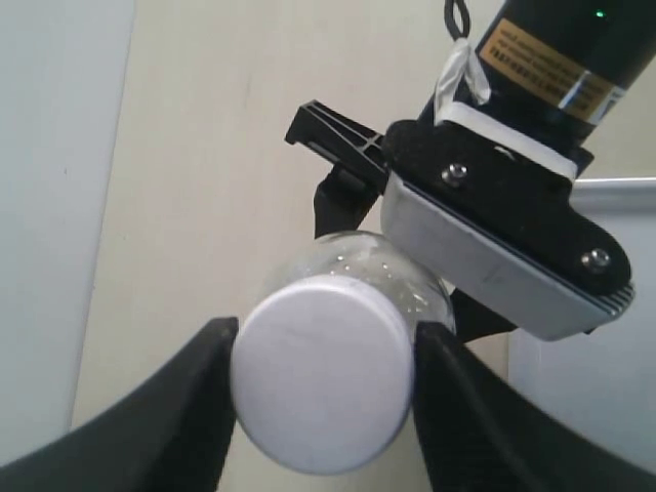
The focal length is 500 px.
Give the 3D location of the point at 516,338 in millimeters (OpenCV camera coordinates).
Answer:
(112, 68, 299)

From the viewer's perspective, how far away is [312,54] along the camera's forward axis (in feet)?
1.339

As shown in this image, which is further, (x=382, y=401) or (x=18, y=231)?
(x=18, y=231)

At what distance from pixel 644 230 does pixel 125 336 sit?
0.376 m

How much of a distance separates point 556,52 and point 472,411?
145 millimetres

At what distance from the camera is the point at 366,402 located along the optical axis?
106 mm

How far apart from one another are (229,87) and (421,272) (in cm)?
31.7

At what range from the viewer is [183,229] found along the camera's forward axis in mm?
417

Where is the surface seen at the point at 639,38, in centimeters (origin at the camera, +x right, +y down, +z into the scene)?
(10.6, -6.2, 17.2)

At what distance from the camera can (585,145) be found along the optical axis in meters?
0.311

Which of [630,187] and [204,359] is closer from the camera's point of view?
[204,359]

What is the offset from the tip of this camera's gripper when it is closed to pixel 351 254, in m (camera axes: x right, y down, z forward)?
(0.006, -0.021, 0.044)

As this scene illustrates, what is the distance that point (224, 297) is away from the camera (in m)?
0.387

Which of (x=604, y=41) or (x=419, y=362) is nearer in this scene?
(x=419, y=362)

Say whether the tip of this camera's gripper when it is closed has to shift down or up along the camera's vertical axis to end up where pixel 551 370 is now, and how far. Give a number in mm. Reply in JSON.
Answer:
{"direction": "down", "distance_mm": 52}

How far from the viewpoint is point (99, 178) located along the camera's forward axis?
461 mm

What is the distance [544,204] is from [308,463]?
98 mm

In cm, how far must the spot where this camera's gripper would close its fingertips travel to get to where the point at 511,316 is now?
6.6

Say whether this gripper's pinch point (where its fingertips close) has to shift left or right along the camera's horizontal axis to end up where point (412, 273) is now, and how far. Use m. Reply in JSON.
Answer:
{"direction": "right", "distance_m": 0.027}

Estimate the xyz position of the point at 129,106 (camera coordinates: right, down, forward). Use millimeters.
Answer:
(-182, -108, 470)

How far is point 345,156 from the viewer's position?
23.5cm

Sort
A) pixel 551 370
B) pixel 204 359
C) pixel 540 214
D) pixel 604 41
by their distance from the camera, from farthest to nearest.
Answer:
pixel 551 370 → pixel 604 41 → pixel 540 214 → pixel 204 359

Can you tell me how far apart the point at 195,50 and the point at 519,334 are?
356mm

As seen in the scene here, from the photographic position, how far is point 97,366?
41.7 centimetres

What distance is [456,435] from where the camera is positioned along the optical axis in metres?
0.089

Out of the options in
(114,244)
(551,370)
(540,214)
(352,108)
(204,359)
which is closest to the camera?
(204,359)
